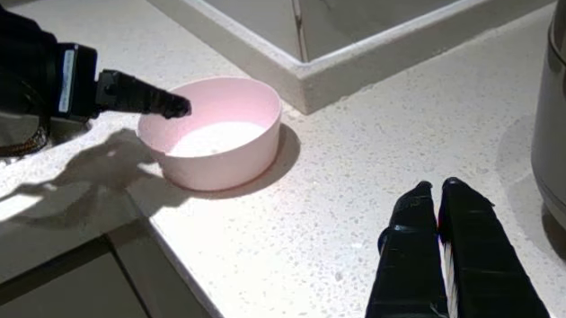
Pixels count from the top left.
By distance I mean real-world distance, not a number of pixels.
Q: distance between the spot at (134, 63) and the spot at (125, 154)? Answer in a sentence.
In the real scene, the spot at (134, 63) and the spot at (125, 154) are separated by 17.6 centimeters, point to point.
distance from camera to the spot at (322, 92)? Answer in a sentence.
The depth of the spot at (322, 92) is 57.5 centimeters.
How far is the spot at (134, 63) from where the picture was taken? Answer in a sentence.
The spot at (134, 63) sits 70.8 centimeters from the camera.
Work out how far the spot at (222, 295) is from the camera's viewpoint. Answer in a sentence.
Looking through the camera, the spot at (222, 295) is about 41.0 centimeters away.
Of the spot at (392, 38) and the spot at (158, 208), which one is farther from the camera? Answer in a sentence.
Of the spot at (158, 208) and the spot at (392, 38), the more distant from the viewpoint is the spot at (392, 38).
distance camera the spot at (125, 154)
Answer in a sentence.
The depth of the spot at (125, 154) is 56.7 centimeters.
How far back from the lens is the spot at (200, 162)? Answer in a sentence.
The spot at (200, 162) is at a depth of 47.2 centimeters.
